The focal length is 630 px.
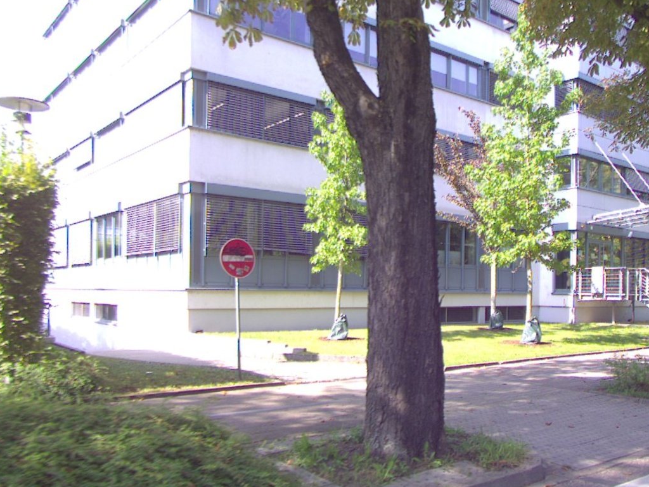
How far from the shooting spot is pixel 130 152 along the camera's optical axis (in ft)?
69.6

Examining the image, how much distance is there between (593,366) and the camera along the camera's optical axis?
11.9 meters

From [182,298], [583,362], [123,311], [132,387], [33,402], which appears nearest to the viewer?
[33,402]

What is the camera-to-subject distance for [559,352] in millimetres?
13847

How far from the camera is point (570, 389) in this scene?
929 cm

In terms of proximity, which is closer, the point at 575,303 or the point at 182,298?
the point at 182,298

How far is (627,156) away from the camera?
91.9 ft

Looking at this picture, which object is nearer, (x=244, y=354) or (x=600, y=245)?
(x=244, y=354)

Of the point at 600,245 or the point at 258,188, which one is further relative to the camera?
the point at 600,245

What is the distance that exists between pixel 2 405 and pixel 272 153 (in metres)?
12.7

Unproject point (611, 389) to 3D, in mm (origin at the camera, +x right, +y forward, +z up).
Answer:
(4322, 9130, -2104)

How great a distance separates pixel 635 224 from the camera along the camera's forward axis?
1112 inches

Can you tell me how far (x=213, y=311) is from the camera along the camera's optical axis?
1784 centimetres

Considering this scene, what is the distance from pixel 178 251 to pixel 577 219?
1647 centimetres

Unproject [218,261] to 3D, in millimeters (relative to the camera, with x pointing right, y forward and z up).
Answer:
(-1594, 9631, -274)

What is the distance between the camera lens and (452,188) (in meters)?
23.7

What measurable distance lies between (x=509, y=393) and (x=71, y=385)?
19.4ft

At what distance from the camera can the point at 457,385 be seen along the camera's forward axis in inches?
378

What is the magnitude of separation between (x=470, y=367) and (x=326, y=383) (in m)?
3.45

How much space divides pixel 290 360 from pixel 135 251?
29.7 ft

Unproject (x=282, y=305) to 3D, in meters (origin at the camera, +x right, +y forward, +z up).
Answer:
(-1.25, 19.09, -1.83)

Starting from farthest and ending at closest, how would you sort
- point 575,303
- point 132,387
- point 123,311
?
1. point 575,303
2. point 123,311
3. point 132,387

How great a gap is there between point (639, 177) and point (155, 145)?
71.9ft
